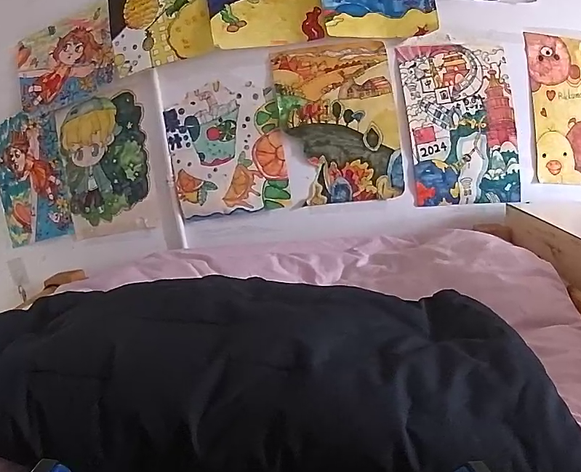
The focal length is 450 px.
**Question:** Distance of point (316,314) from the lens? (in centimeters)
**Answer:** 30.6 centimeters.

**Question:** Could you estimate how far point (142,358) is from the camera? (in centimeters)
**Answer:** 25.7 centimeters or so.

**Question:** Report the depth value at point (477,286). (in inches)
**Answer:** I'd estimate 24.3 inches.

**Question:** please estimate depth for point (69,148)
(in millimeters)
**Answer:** About 1041 millimeters.

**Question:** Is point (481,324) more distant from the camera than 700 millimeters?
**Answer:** Nope.

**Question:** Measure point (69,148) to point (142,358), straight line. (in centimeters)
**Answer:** ~96.1 centimeters

